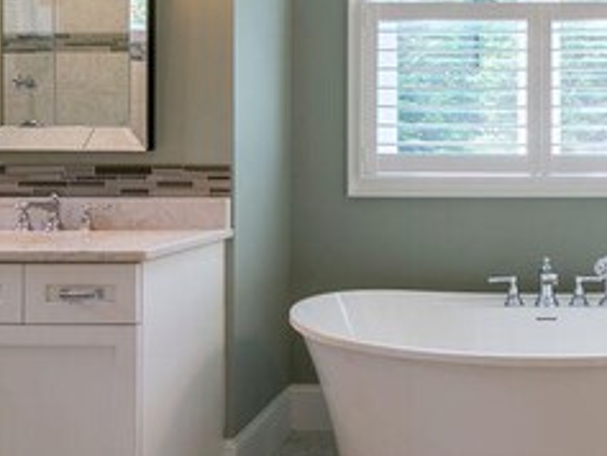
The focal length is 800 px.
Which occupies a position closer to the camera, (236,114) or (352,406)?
(352,406)

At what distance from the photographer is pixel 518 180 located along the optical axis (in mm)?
3055

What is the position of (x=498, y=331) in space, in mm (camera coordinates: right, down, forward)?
(717, 383, 2880)

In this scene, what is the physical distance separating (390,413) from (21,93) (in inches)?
64.7

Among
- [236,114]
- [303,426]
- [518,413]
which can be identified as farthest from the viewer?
[303,426]

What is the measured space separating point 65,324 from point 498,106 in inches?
68.3

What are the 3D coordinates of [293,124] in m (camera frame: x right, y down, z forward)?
(-0.03, -0.42, 3.27)

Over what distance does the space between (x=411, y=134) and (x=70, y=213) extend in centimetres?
125

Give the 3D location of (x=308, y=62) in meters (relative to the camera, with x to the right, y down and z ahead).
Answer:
(0.03, -0.67, 3.25)

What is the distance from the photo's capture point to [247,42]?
2811mm

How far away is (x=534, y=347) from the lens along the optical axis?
112 inches

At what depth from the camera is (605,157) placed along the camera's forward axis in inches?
117

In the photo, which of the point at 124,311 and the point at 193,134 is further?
the point at 193,134

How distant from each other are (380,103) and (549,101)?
0.68 metres

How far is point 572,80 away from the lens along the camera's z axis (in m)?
3.00

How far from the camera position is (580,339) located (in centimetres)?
280

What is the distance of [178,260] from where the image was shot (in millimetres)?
2460

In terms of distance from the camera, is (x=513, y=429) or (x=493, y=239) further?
(x=493, y=239)

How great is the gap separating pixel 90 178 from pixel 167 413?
902 millimetres

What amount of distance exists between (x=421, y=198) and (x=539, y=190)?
1.55ft

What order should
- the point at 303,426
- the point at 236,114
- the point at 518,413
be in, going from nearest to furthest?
the point at 518,413
the point at 236,114
the point at 303,426

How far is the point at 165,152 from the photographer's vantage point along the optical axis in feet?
9.23

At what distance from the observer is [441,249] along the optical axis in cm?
317
